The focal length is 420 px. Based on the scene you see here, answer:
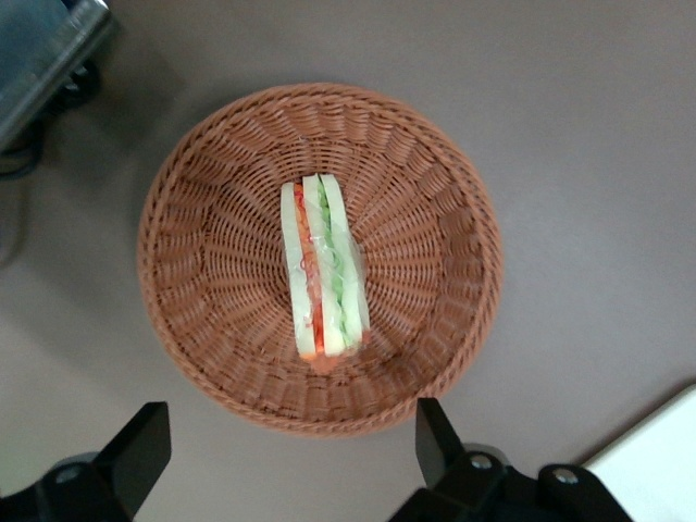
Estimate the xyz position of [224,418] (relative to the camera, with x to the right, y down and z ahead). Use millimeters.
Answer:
(-132, 159, 439)

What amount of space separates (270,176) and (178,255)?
10.5 centimetres

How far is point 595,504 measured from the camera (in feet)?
0.289

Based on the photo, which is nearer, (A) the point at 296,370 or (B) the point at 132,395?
(A) the point at 296,370

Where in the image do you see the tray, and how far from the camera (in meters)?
[658,458], 0.432 meters

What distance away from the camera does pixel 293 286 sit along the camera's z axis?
31.1 centimetres

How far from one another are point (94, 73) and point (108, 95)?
0.019m

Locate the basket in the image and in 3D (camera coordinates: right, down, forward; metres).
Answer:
(216, 359), at (-0.121, 0.084, 0.381)

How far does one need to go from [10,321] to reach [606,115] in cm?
59.1

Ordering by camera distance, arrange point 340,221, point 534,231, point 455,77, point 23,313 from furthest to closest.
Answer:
1. point 23,313
2. point 534,231
3. point 455,77
4. point 340,221

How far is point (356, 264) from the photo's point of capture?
0.323 metres

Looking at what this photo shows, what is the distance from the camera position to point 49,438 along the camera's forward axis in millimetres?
451

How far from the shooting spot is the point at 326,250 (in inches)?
12.44

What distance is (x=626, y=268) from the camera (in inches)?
15.28

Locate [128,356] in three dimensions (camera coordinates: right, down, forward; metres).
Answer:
(-0.225, 0.091, 0.425)

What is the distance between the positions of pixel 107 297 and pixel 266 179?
200 millimetres

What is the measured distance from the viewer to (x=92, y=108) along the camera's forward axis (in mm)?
368

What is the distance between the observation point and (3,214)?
1.292 feet

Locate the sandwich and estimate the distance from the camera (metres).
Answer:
[323,269], 0.309 metres

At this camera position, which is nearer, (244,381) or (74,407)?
(244,381)
